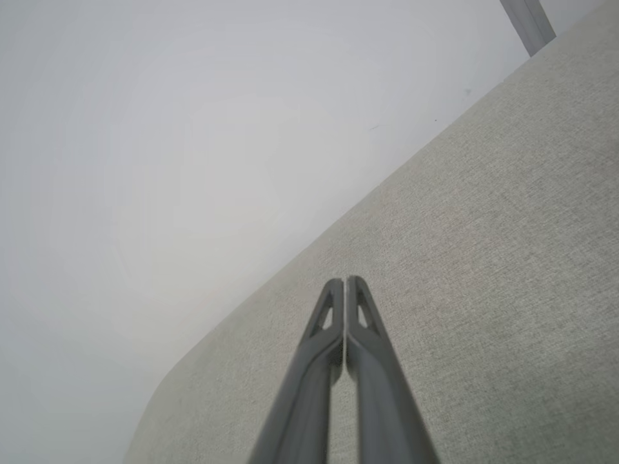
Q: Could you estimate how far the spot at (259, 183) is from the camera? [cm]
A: Close to 52.6 centimetres.
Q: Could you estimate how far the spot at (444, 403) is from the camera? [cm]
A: Close to 17.8 centimetres.
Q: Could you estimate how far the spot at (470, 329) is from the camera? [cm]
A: Close to 19.0 centimetres.
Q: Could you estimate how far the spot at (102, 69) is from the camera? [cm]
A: Close to 43.1 centimetres.
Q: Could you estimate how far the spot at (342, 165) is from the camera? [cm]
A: Close to 52.7 centimetres.
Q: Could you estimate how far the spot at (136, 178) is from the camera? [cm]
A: Close to 51.2 centimetres.
